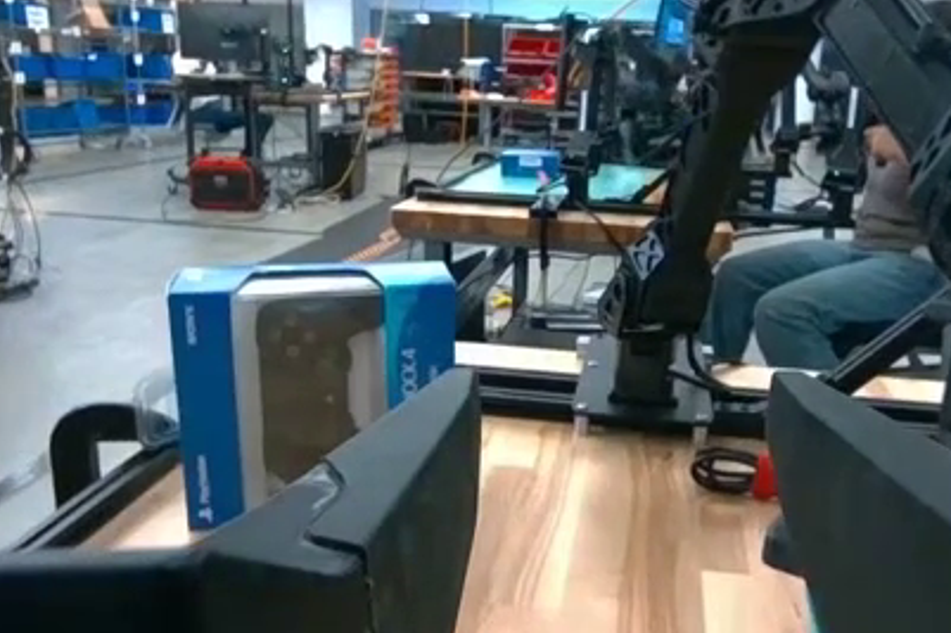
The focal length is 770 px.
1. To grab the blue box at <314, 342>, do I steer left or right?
The blue box at <314, 342>? left.
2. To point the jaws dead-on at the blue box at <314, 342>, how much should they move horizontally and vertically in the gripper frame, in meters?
The gripper should go 0.186 meters left and 0.162 meters down.
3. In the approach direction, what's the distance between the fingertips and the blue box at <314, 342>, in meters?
Around 0.370 meters forward.
